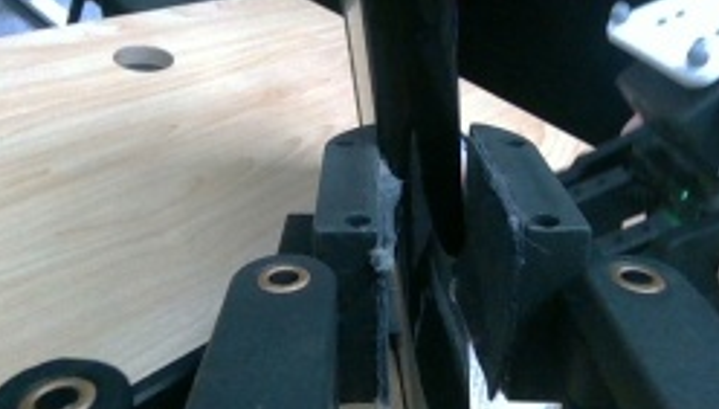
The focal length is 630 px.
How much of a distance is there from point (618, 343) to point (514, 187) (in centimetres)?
2.8

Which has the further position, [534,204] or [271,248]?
[271,248]

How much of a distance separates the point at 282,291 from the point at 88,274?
30.0cm

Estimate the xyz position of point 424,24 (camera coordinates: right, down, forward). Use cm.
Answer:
(0.9, -2.4, 8.4)

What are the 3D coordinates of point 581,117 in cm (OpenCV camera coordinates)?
(47.7, -18.8, 134.0)

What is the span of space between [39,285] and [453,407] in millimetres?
281

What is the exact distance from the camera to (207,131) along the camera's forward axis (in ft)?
1.519

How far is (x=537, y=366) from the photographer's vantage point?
83mm

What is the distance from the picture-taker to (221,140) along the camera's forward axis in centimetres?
46.0

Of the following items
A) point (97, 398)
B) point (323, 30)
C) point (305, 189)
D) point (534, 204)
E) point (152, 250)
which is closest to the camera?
point (97, 398)

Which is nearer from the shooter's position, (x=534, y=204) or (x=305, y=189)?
(x=534, y=204)

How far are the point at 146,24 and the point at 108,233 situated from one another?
29.7cm

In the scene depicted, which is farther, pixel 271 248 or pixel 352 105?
pixel 352 105

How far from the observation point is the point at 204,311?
0.333 m

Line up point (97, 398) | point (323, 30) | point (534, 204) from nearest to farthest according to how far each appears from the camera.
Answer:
point (97, 398)
point (534, 204)
point (323, 30)

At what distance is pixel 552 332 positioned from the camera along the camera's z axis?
0.081 m

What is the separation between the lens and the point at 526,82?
1397mm

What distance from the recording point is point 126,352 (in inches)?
11.99

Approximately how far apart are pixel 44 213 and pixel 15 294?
0.063 m

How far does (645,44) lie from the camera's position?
203 millimetres

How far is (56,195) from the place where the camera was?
0.380 m

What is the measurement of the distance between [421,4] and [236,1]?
0.640 meters

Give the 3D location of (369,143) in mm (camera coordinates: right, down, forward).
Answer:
(2, -10, 104)
